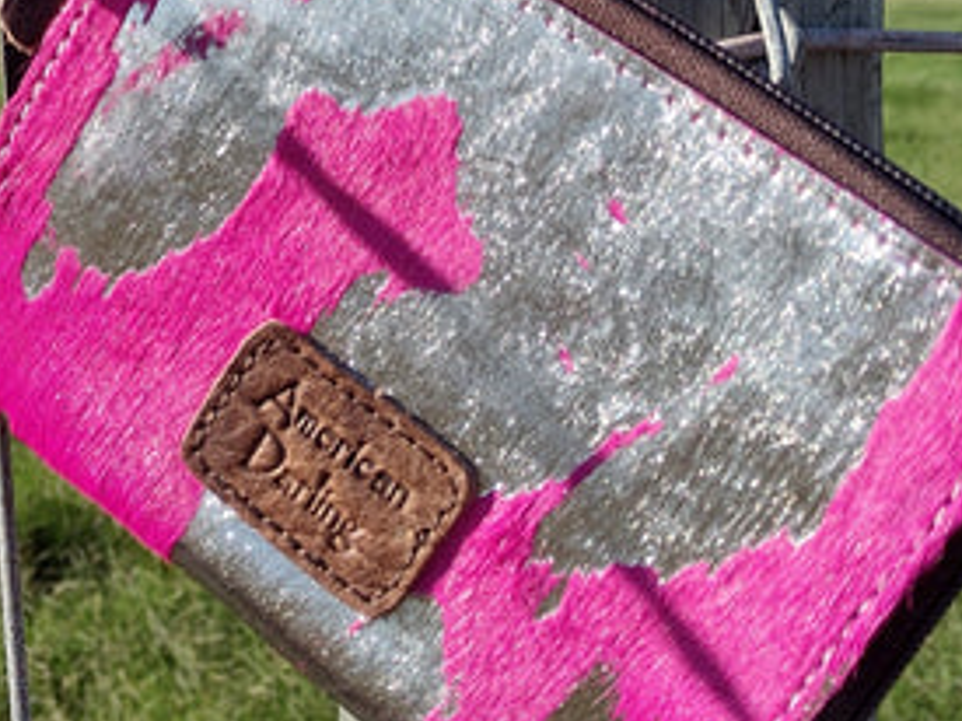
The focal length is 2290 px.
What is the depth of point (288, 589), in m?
0.42
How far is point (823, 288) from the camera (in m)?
0.39
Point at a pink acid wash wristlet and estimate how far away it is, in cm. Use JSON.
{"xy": [477, 337], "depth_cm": 41.0}
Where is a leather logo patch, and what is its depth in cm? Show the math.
Position in the image: (327, 467)
Opposite edges: (222, 376), (428, 558)
Span in the image = sqrt((428 - 222)^2 + (558 - 376)^2) = 275 px
Real span: about 5.0 cm
Depth = focal length * real span / span in the image = 2290 * 5.0 / 275 = 41.6 cm
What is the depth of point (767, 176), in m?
0.39
